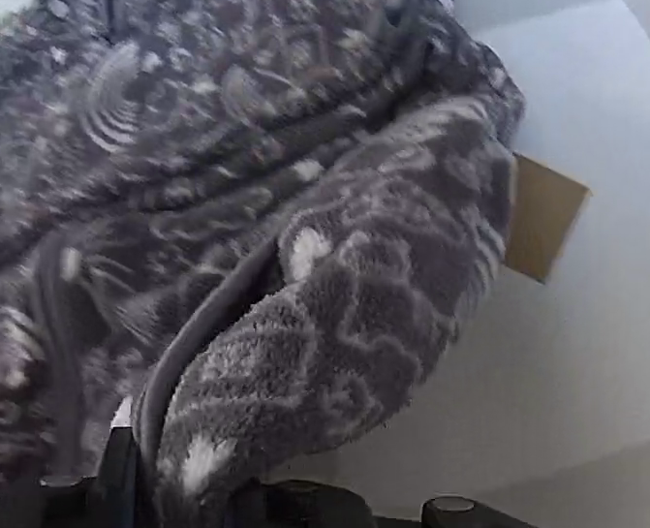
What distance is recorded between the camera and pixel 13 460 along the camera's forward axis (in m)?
0.26

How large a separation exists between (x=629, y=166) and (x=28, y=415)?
0.25 m

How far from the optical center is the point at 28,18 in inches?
17.17

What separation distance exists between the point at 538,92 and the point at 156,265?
0.564 feet

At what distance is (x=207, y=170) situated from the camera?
30.6 cm

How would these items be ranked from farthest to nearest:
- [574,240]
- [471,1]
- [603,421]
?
1. [471,1]
2. [574,240]
3. [603,421]

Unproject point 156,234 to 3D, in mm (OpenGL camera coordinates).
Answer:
(-71, 13, -302)

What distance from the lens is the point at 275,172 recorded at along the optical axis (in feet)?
0.98

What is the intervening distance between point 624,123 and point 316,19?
14.6 cm

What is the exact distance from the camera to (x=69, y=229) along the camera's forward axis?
311 millimetres

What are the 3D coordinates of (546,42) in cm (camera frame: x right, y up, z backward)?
(9.9, 9.4, -29.4)

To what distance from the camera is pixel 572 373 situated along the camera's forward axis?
0.22 metres

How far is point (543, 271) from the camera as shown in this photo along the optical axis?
24.4cm

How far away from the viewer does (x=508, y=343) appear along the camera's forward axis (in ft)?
0.78

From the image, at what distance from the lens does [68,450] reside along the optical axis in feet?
0.85

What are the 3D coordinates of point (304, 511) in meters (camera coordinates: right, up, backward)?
(-0.002, -0.034, -0.096)

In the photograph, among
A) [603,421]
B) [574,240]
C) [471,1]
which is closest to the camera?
[603,421]

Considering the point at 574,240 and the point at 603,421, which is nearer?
the point at 603,421

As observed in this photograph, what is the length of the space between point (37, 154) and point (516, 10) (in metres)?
0.25

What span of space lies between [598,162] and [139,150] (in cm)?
20.4

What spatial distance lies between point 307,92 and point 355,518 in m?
0.24

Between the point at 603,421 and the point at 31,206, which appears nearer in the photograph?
the point at 603,421
